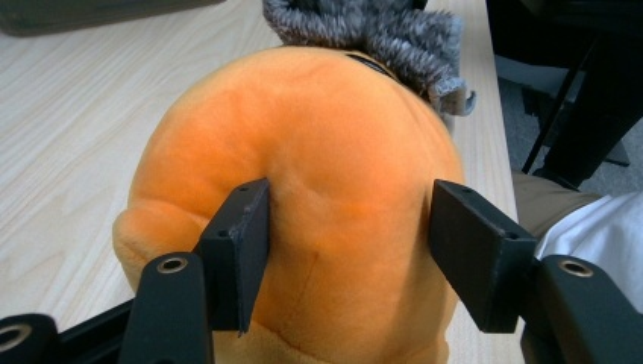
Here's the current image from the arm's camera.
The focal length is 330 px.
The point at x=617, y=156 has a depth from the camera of 1142 mm.
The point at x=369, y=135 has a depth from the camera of 88 mm.
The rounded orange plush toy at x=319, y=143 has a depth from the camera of 89 mm.
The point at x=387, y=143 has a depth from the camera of 88 mm.
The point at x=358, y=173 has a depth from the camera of 85 mm.
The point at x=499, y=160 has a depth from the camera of 226 mm.
